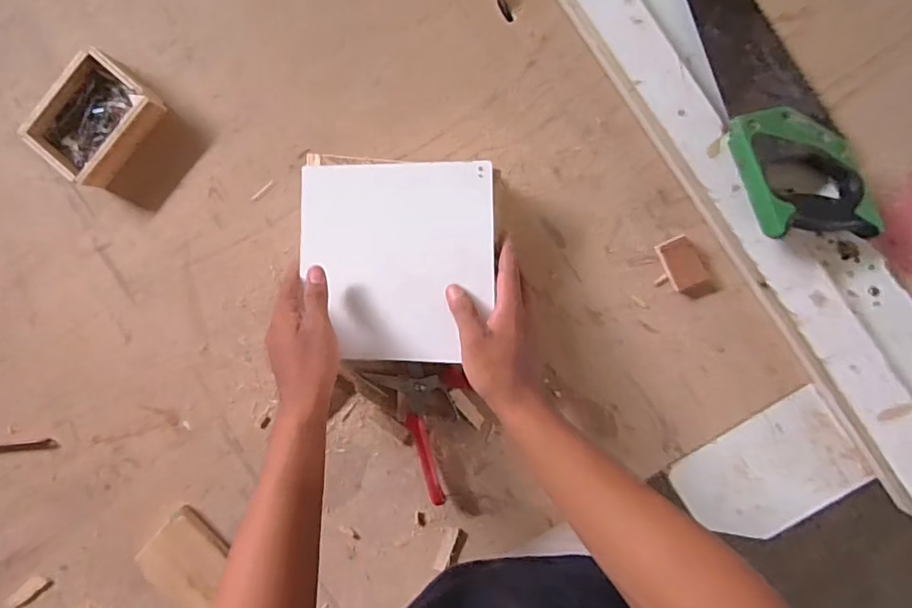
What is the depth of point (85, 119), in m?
0.584
